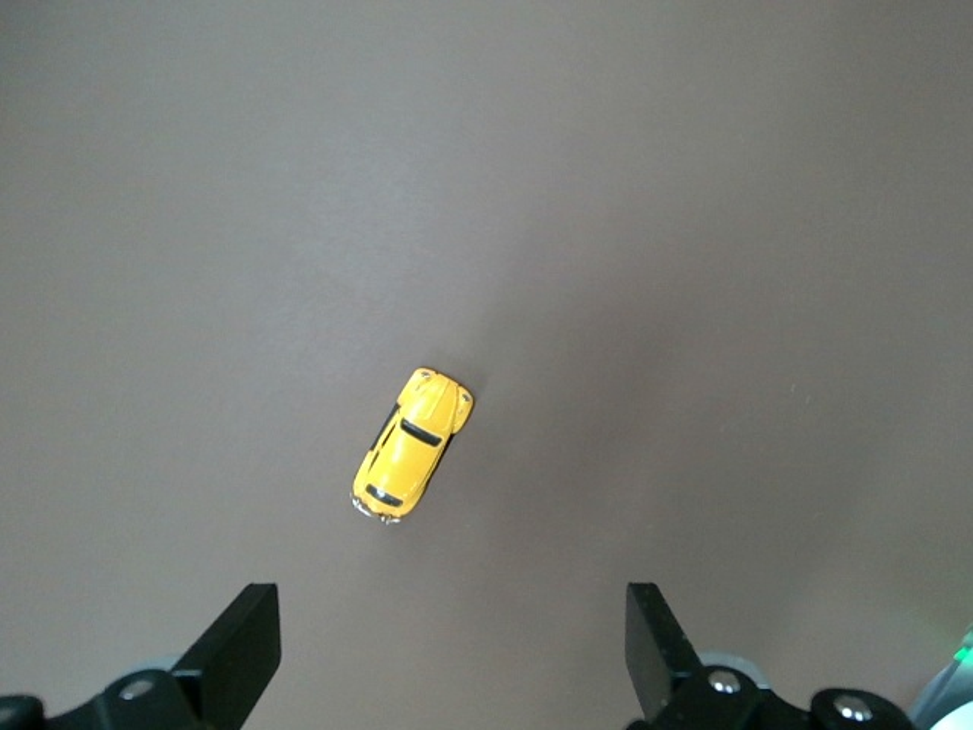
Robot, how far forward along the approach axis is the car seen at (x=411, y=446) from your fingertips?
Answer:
8.8 inches along the approach axis.
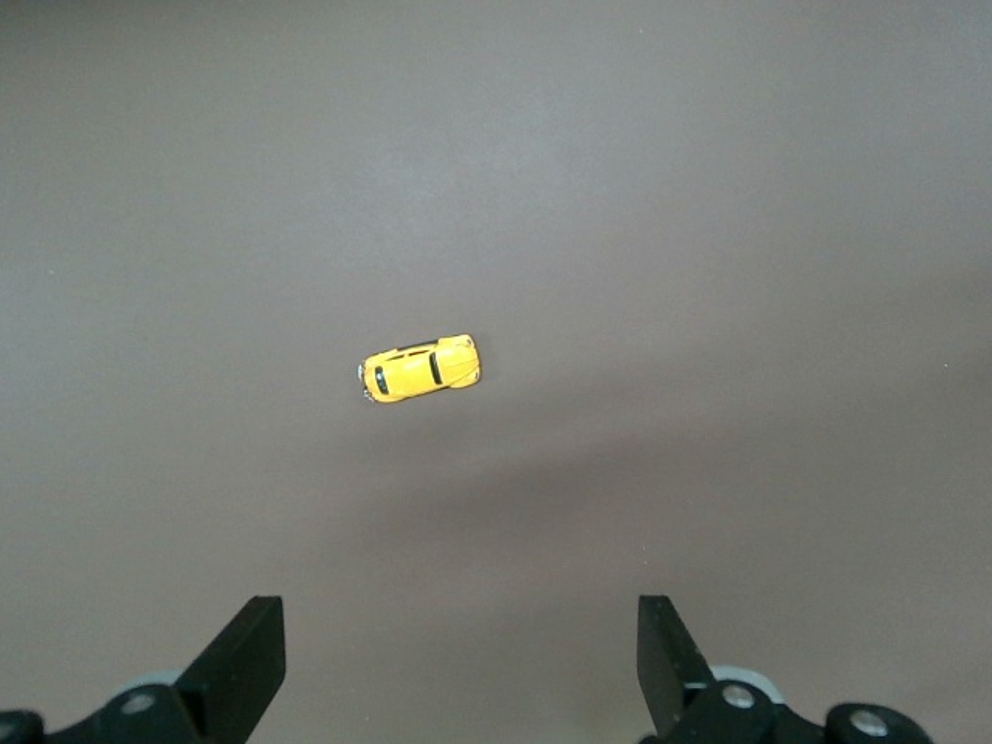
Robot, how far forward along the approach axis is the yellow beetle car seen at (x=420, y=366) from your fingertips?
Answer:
14.8 inches along the approach axis.
